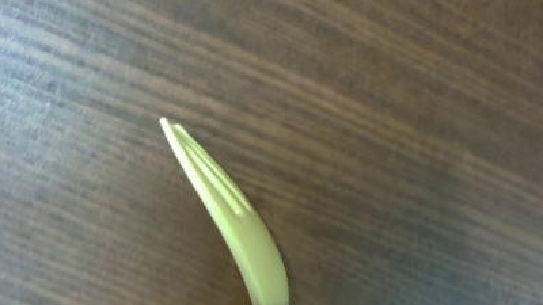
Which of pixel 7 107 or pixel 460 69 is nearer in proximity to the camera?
pixel 7 107

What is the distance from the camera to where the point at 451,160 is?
11.9 centimetres

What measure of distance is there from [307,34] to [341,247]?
0.181 ft

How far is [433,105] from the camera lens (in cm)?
11.9

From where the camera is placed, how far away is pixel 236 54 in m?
0.110

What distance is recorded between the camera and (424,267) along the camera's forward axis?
11.7cm

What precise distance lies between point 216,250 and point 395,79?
0.064 m

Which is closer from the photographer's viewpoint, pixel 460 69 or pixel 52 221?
pixel 52 221

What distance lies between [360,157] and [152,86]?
55 mm

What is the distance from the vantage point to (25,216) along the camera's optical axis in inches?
3.91

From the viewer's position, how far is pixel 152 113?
0.105m

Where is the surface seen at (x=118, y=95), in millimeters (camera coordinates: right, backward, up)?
(-36, -104, 13)

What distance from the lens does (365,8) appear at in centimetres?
11.6

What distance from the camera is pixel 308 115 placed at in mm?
112

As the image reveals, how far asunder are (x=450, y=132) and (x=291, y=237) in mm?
52

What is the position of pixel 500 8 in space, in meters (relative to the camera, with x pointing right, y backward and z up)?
(0.064, -0.124, 0.040)

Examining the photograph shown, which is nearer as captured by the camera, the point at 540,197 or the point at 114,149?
the point at 114,149

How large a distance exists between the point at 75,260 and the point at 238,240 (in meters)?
0.038

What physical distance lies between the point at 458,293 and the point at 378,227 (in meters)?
0.031

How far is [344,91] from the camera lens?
4.50 inches

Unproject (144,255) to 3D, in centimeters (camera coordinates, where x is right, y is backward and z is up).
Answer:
(-3.0, -10.4, -2.5)
